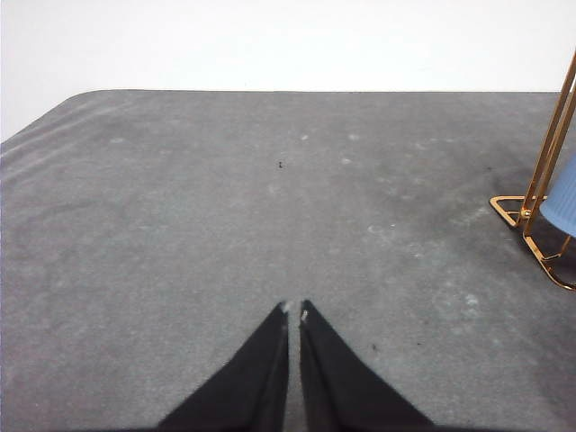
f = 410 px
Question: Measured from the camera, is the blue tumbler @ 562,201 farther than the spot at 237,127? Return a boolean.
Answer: false

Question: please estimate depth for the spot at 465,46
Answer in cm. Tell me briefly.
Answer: The range from the camera to the spot at 465,46 is 66.0 centimetres.

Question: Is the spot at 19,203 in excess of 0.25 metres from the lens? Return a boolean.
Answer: true

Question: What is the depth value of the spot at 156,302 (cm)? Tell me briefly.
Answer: The spot at 156,302 lies at roughly 28.7 centimetres from the camera.

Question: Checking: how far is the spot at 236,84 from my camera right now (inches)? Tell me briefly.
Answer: Measured from the camera, the spot at 236,84 is 27.3 inches away.

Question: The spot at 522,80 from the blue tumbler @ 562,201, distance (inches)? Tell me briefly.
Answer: The spot at 522,80 and the blue tumbler @ 562,201 are 19.7 inches apart.

